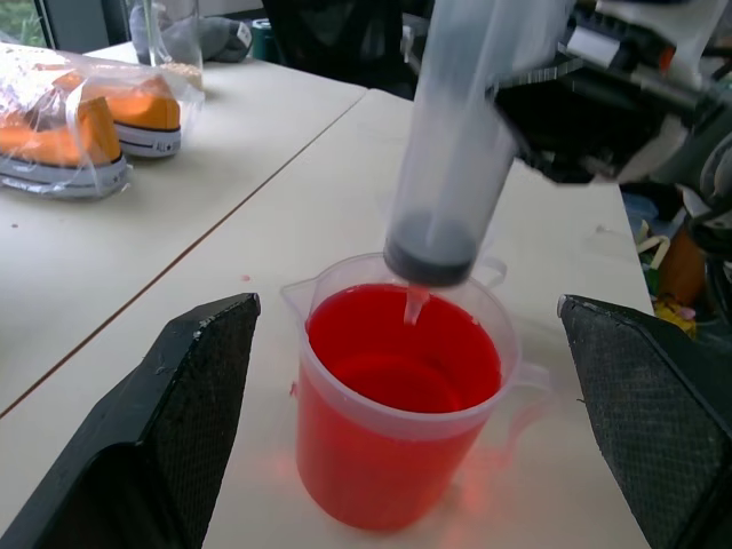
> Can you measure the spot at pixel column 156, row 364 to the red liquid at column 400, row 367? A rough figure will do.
The actual distance between the spot at pixel column 156, row 364 and the red liquid at column 400, row 367 is close to 18 centimeters.
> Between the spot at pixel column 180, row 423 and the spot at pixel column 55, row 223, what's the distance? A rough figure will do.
The spot at pixel column 55, row 223 lies at a distance from the spot at pixel column 180, row 423 of about 36 centimeters.
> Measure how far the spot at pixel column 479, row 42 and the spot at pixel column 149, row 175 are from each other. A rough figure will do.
A string stretched from the spot at pixel column 479, row 42 to the spot at pixel column 149, row 175 would measure 37 centimeters.
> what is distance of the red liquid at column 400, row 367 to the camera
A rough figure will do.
The distance between the camera and the red liquid at column 400, row 367 comes out to 23 centimeters.
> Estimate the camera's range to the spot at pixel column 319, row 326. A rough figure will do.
Seen from the camera, the spot at pixel column 319, row 326 lies at a depth of 20 centimeters.
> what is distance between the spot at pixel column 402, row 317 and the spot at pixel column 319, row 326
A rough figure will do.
Measured in 3D, the distance from the spot at pixel column 402, row 317 to the spot at pixel column 319, row 326 is 5 centimeters.
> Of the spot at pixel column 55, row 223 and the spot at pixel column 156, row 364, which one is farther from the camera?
Looking at the spot at pixel column 156, row 364 and the spot at pixel column 55, row 223, the one further back is the spot at pixel column 55, row 223.
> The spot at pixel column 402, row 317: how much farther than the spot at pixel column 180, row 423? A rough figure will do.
The distance from the camera to the spot at pixel column 402, row 317 exceeds that to the spot at pixel column 180, row 423 by 16 centimeters.
